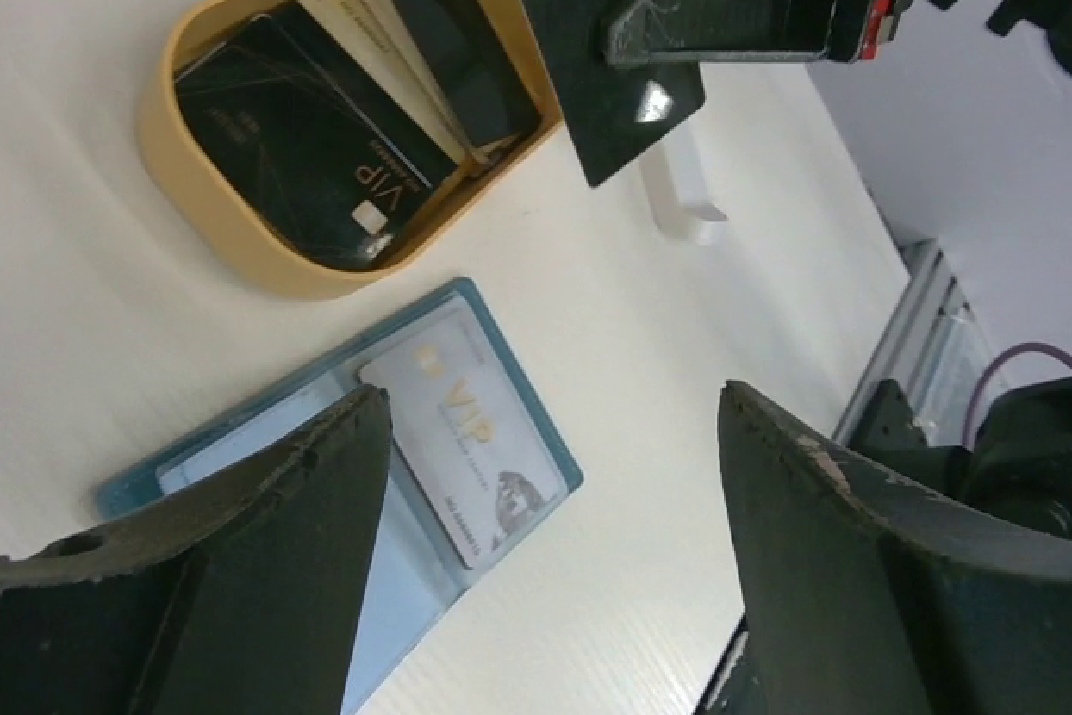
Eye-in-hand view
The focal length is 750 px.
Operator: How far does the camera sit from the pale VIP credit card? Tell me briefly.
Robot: Close to 28.8 cm.
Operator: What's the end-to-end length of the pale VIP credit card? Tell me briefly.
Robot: Roughly 8.7 cm.
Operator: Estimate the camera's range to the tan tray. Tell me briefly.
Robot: Close to 23.0 cm.
